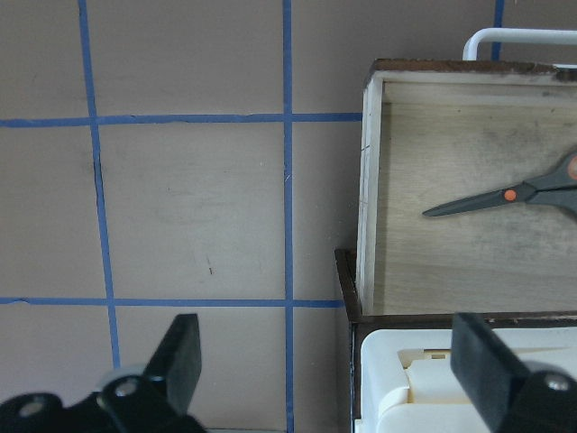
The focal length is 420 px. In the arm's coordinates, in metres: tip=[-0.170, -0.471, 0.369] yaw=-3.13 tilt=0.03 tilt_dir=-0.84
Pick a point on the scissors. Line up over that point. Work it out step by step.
Scissors: pixel (554, 188)
Going straight down, the gripper lands at: (318, 192)
Offset right in the picture ≈ 0.217 m
Offset up in the picture ≈ 0.016 m
Picture right, in the arm's axes = (cos(yaw), sin(yaw)) = (cos(-3.13), sin(-3.13)) = (-1.000, -0.012)
Picture up, in the arm's axes = (-sin(yaw), cos(yaw)) = (0.012, -1.000)
Move = offset right × picture right + offset up × picture up = 0.217 × (-1.000, -0.012) + 0.016 × (0.012, -1.000) = (-0.217, -0.019) m
New position = tip + move = (-0.170, -0.471) + (-0.217, -0.019) = (-0.387, -0.490) m
Distance to move = √((-0.217)² + (-0.019)²) = 0.218 m
Lined up before moving (within 0.02 m)? 0.218 ≥ 0.02, so no
